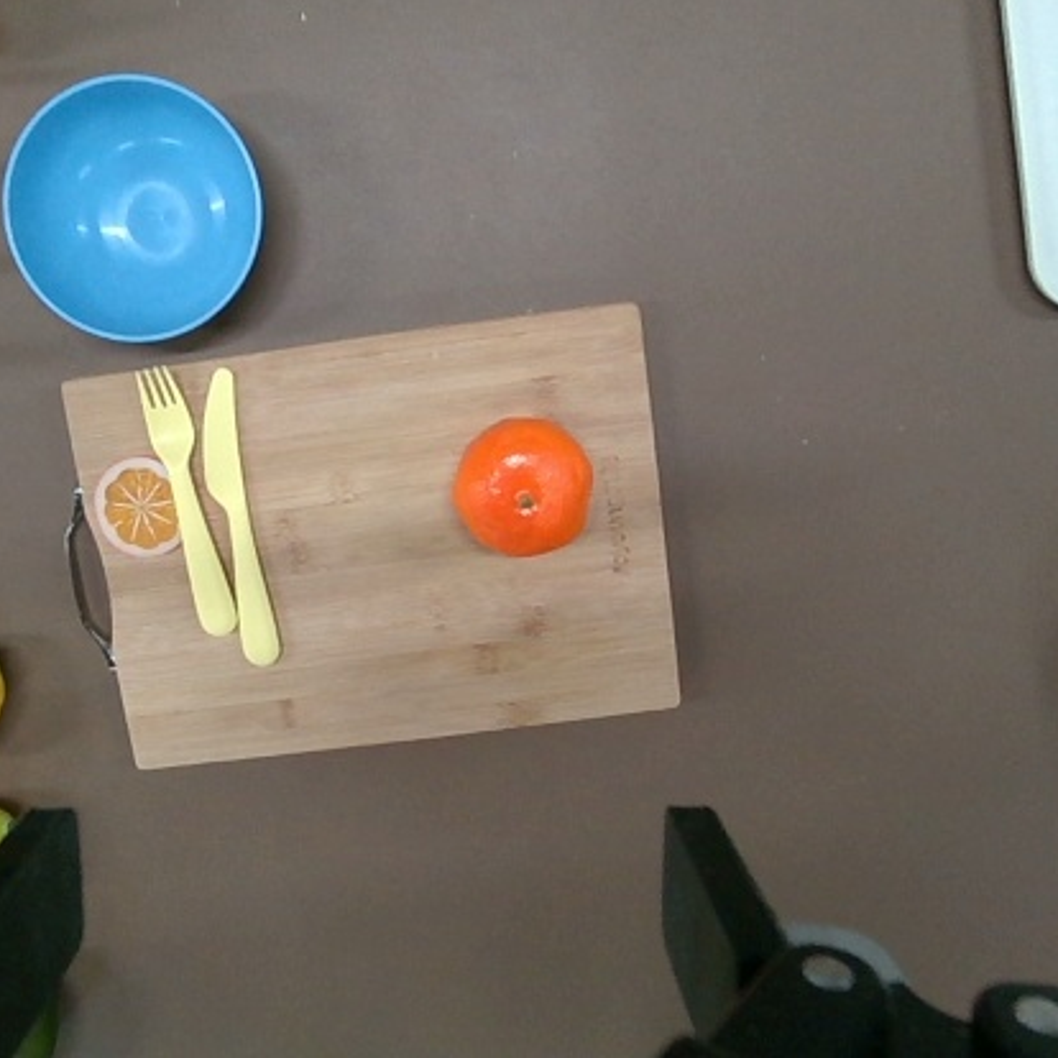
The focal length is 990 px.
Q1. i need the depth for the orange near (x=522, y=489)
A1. approx. 50.4 centimeters

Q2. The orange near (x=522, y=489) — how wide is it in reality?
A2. approx. 7.0 centimeters

